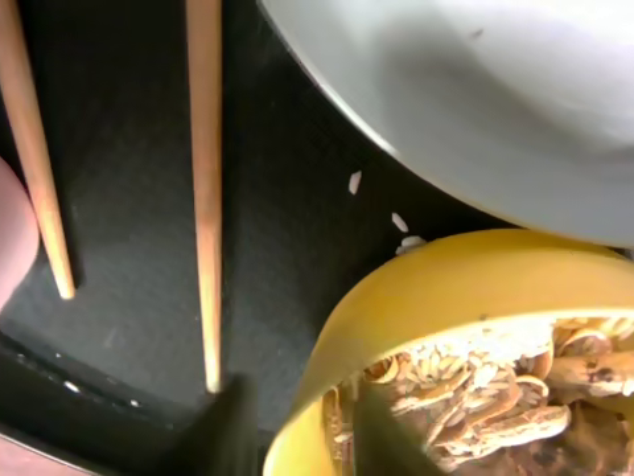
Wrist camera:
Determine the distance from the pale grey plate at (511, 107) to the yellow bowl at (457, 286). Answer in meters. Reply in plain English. My estimate is 0.044 metres.
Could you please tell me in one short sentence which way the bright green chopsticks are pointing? The chopsticks are light brown rather than green, and their thin ends point towards the bottom of the photo.
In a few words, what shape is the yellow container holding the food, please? Rounded, with a curved rim
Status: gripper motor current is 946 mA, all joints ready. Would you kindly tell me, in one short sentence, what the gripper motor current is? The gripper motor current is 946 mA.
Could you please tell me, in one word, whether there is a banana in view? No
